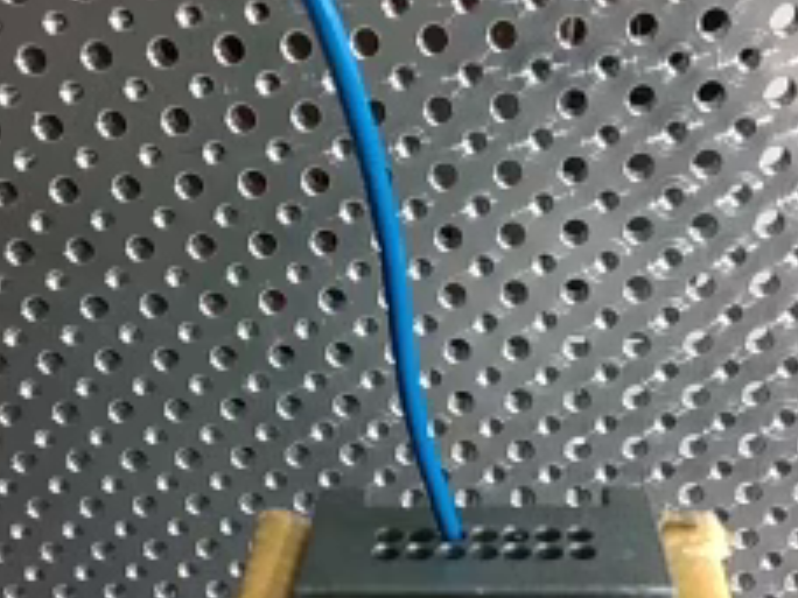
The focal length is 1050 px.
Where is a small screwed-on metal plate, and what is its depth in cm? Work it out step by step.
Position in the image: (537, 592)
Endpoints: (299, 578), (670, 578)
Apparent size = 670 - 299 = 371 px
Physical size ≈ 3.9 cm
Distance from the camera = focal length · physical size / apparent size = 1050 · 3.9 / 371 = 11.0 cm
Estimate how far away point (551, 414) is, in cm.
36.2
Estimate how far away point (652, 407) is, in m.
0.358
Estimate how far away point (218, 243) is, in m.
0.338
